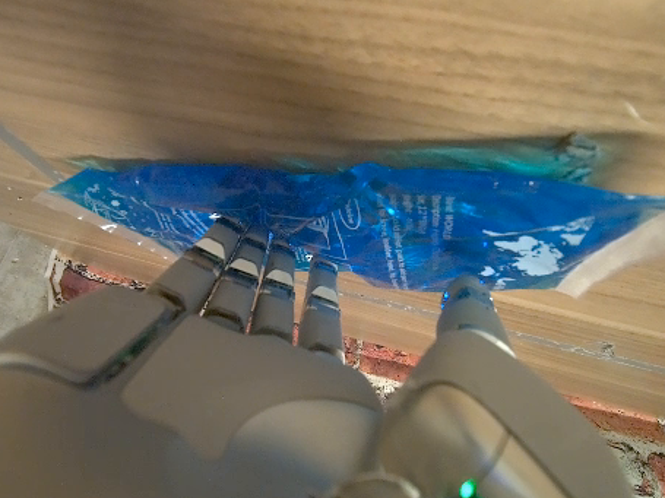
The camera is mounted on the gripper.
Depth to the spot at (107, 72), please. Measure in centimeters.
11.1 cm.
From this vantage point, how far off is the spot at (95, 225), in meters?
0.297 m.
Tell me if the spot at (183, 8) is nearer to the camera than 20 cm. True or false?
True.
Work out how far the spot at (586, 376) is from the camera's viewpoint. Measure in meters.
0.392 m.
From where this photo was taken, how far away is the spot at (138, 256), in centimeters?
36.5 cm.
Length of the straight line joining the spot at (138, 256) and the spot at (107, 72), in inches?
11.9 in.
